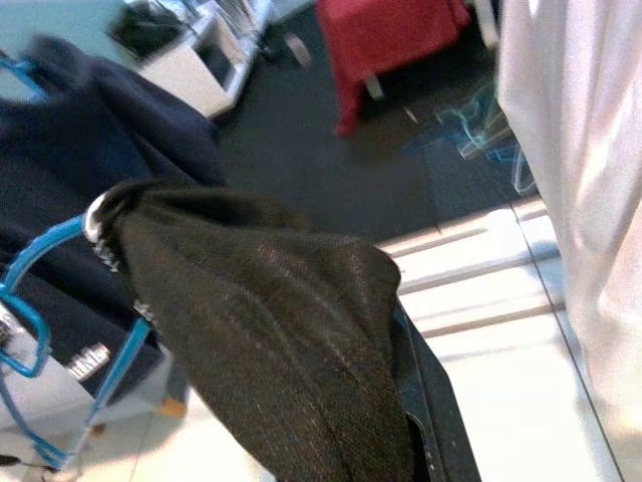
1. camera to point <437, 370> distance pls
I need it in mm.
76 millimeters.
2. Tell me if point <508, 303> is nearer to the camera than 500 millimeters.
Nope.
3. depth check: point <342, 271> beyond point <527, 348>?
Nope.
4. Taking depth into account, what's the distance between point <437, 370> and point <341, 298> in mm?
23 millimeters.
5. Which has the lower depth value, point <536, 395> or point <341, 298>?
Point <341, 298>.
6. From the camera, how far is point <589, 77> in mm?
322 millimeters.
